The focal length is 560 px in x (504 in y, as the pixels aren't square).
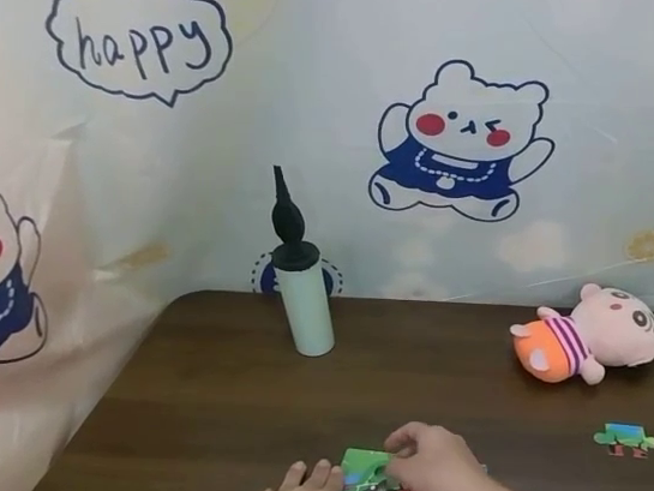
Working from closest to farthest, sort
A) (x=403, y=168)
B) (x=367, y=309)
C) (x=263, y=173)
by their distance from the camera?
1. (x=403, y=168)
2. (x=263, y=173)
3. (x=367, y=309)

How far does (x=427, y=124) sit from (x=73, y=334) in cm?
45.5

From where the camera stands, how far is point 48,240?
648 millimetres

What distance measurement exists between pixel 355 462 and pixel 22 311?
1.131ft

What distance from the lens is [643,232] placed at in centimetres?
61.1

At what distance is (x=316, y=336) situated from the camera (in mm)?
722

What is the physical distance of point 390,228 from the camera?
71.3 cm

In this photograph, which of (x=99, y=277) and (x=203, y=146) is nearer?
(x=203, y=146)

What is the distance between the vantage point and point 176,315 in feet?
2.855

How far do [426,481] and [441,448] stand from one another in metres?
0.043

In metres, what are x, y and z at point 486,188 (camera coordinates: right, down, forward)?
(0.181, -0.073, 0.630)

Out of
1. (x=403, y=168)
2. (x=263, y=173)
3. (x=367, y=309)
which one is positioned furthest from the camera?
(x=367, y=309)

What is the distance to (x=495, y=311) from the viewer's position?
78.0 centimetres

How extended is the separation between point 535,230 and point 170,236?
17.77 inches

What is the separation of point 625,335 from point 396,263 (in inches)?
12.27

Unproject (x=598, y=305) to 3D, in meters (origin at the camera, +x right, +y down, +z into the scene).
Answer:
(0.325, 0.079, 0.629)

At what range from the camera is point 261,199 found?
731 millimetres

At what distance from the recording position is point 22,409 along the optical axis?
0.625 m

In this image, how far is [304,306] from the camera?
0.692 metres

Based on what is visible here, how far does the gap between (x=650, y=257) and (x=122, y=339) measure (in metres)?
0.664

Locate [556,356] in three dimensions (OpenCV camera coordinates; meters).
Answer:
(0.256, 0.140, 0.598)

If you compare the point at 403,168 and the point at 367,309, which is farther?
the point at 367,309
